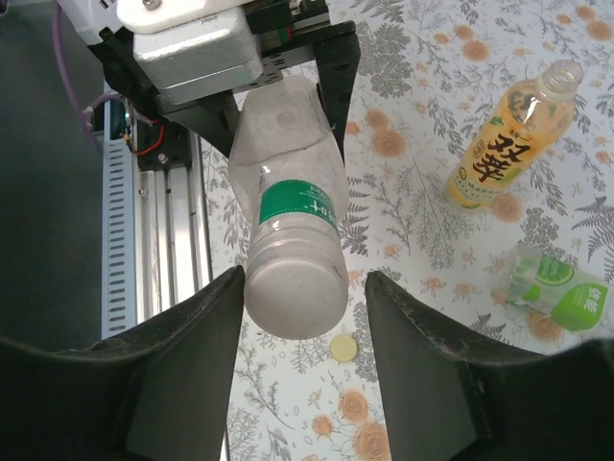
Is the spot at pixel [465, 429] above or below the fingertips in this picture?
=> Below.
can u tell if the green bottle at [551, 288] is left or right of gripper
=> right
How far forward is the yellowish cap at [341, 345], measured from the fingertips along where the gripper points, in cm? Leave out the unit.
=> 9.3
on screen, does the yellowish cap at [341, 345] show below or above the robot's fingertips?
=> Below.
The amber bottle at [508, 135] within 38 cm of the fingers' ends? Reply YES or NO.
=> YES.
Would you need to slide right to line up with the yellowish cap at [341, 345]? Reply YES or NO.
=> YES.
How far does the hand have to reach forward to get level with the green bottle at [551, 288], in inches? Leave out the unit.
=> 4.9
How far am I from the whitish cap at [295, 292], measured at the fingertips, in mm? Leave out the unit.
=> 13
